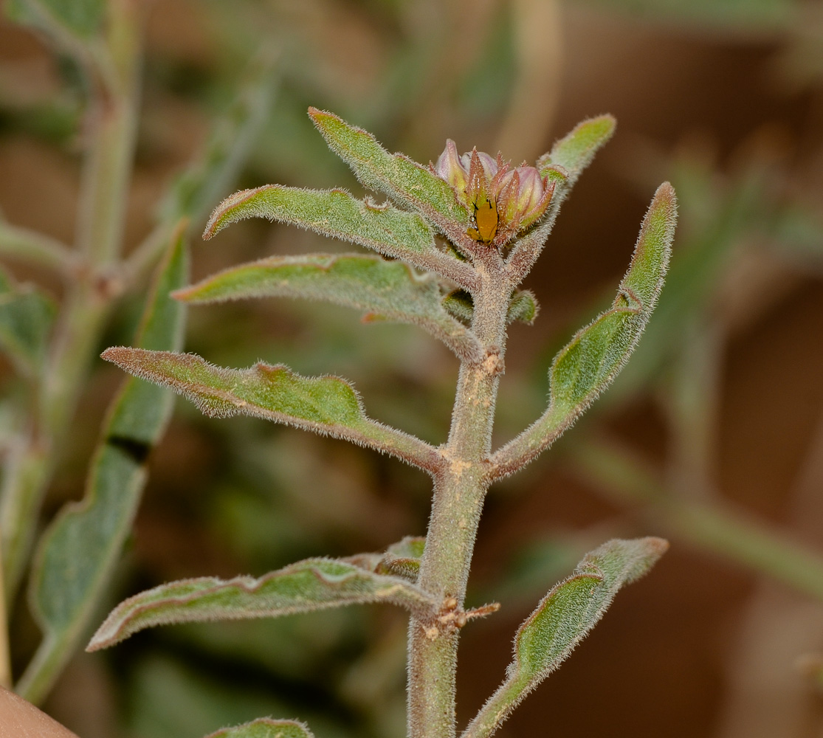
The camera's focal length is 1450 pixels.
How long is the leaf underside located at x=106, y=493 please, in metres? Reply in plain English.
0.029 metres, roughly.

What distance is there between the flower bud located at x=452, y=167 and the leaf underside located at x=106, y=493, in metres? Reply in plain English.
The distance is about 0.030 metres.

